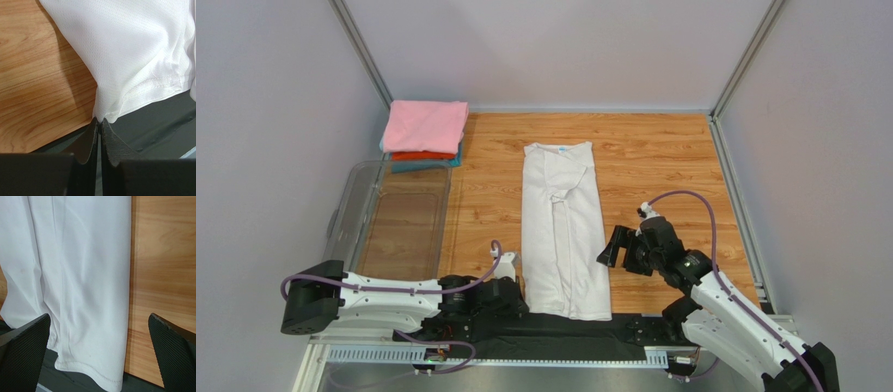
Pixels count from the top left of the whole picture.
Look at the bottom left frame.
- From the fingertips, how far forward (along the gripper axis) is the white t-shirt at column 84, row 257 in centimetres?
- 9.1 centimetres
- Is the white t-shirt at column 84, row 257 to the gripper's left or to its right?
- Left
